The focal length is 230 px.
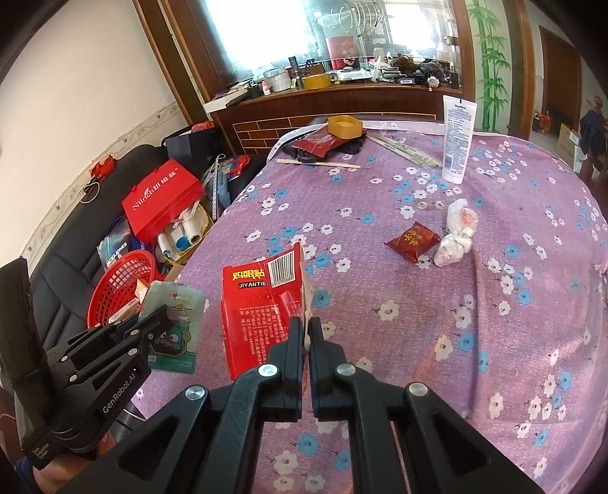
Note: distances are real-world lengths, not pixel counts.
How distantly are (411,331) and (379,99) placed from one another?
2.591 feet

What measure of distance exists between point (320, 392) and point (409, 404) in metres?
0.03

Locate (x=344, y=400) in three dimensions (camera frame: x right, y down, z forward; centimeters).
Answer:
(1.5, 4.5, 6.7)

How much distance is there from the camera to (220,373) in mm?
241

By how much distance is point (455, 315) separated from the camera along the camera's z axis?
21.3cm

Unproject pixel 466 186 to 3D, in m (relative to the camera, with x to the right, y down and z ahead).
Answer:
(0.299, -0.136, 0.324)

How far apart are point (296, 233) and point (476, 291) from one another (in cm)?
26.5

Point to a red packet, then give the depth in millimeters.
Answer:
[262, 304], 144 millimeters

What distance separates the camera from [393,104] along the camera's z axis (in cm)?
63.5

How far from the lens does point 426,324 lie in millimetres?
219

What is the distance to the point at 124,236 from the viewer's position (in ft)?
2.74

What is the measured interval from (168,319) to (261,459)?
16.4 centimetres

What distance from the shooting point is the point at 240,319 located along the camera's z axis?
0.14m

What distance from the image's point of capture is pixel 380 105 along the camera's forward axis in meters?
0.66

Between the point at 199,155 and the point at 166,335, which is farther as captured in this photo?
the point at 199,155

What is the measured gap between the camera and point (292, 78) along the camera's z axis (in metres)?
0.81

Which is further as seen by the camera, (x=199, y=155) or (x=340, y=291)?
(x=199, y=155)

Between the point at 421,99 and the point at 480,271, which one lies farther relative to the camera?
the point at 421,99
